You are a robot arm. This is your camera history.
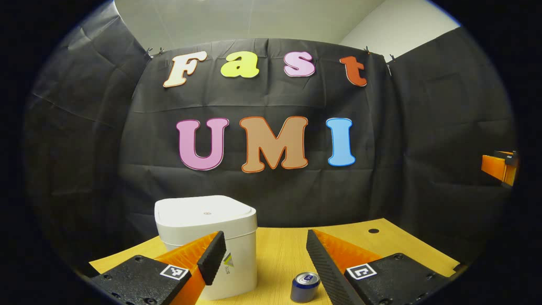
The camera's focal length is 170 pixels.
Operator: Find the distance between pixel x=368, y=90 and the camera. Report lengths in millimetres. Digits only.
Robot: 795
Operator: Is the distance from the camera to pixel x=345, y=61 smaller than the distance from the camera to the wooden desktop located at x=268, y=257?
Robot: no
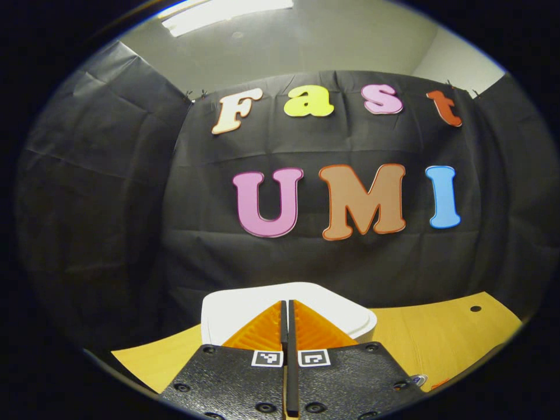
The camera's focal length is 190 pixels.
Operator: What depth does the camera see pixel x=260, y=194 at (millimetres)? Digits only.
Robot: 735
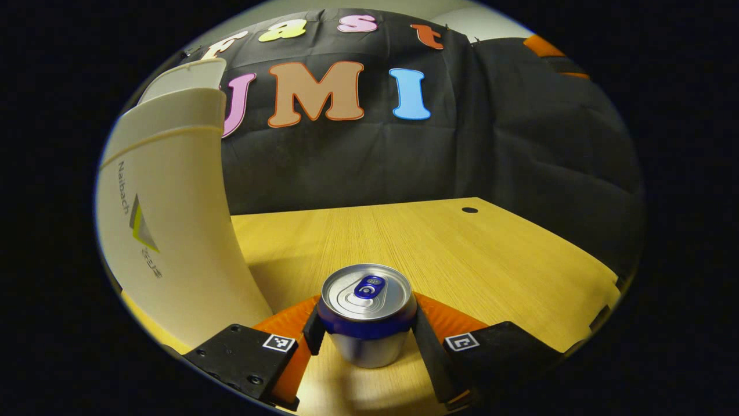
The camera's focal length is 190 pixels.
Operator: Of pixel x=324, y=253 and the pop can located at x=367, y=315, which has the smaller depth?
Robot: pop can located at x=367, y=315
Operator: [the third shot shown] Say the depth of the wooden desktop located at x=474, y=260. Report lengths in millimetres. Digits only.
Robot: 284
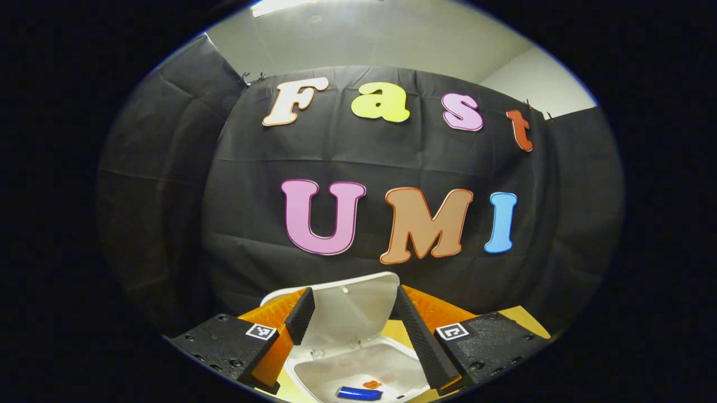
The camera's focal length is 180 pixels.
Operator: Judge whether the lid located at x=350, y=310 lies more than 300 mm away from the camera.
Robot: no
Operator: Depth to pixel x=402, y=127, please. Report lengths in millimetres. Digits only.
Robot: 578
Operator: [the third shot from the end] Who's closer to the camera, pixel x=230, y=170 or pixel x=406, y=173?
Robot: pixel x=406, y=173
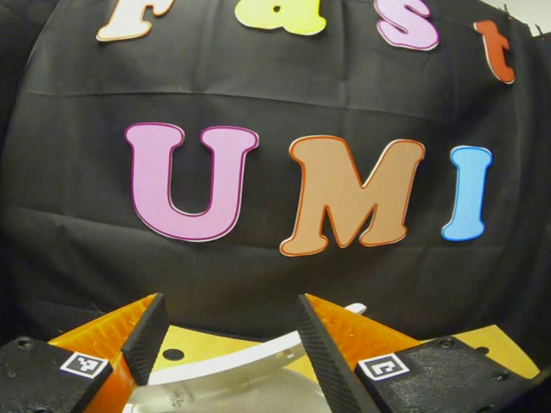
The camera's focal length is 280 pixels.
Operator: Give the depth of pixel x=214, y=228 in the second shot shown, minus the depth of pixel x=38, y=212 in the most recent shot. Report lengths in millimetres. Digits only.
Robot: 254
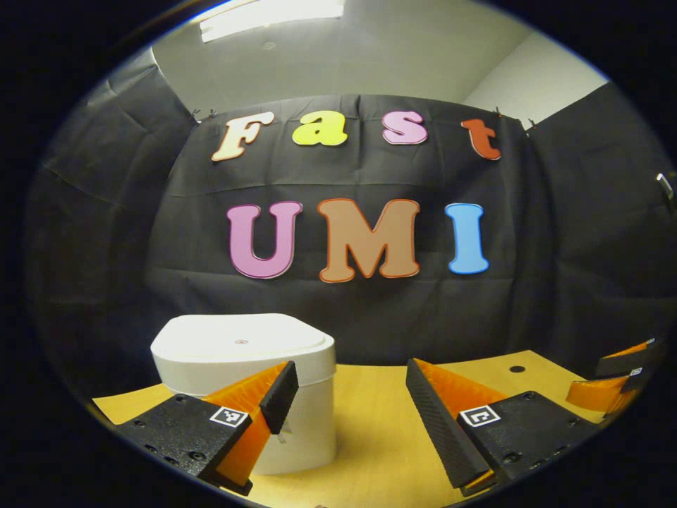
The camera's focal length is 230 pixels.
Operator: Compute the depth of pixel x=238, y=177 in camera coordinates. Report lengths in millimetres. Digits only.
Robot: 783
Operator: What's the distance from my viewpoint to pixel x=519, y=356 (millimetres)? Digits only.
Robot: 493
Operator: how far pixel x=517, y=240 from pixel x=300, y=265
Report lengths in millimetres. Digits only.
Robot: 787
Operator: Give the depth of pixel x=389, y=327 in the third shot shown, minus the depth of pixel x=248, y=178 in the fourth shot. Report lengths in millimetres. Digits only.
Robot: -534
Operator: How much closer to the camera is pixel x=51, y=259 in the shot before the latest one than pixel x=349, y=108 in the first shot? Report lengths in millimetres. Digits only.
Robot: 244
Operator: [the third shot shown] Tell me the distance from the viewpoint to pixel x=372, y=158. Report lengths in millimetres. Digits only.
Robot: 637
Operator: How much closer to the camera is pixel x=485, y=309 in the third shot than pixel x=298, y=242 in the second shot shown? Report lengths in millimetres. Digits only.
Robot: 518
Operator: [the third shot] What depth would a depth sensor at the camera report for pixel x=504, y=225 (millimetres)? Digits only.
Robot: 417
